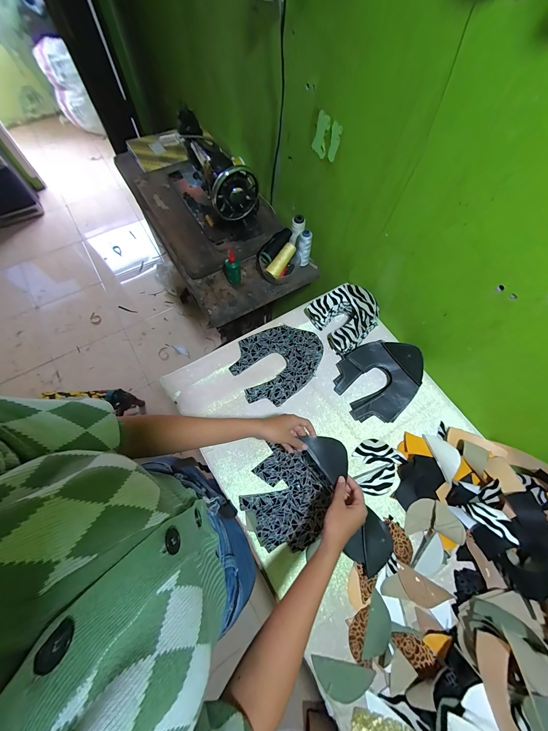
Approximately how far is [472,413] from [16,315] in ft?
7.083

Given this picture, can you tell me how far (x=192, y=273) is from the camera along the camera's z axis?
78.4 centimetres

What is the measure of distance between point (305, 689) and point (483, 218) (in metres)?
1.550

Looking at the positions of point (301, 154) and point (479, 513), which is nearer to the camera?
point (479, 513)

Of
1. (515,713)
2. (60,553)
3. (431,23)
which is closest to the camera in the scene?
(60,553)

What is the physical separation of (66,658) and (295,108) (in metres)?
0.968

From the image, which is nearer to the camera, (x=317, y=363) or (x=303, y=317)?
(x=317, y=363)

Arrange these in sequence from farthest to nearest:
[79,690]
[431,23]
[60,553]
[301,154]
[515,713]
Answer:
[301,154], [515,713], [431,23], [60,553], [79,690]

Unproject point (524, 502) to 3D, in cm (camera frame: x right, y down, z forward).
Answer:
(49.8, 27.4, 52.5)

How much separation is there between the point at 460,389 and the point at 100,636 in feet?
2.490

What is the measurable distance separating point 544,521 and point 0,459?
80.9cm

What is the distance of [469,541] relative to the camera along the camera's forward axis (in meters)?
0.558

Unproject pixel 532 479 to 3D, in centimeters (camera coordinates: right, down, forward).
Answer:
(55.5, 24.5, 56.6)

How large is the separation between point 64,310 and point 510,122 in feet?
6.388

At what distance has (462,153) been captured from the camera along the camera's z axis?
0.410 meters

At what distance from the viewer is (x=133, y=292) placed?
1619 millimetres

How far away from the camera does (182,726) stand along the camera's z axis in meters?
0.191

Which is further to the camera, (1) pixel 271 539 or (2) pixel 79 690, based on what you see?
(1) pixel 271 539

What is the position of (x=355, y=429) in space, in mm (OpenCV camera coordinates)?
(201, 158, 649)

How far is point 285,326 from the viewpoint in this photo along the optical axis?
701mm

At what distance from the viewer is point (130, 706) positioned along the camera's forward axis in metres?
0.153

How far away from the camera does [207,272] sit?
0.806m

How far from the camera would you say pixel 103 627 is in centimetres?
17.9
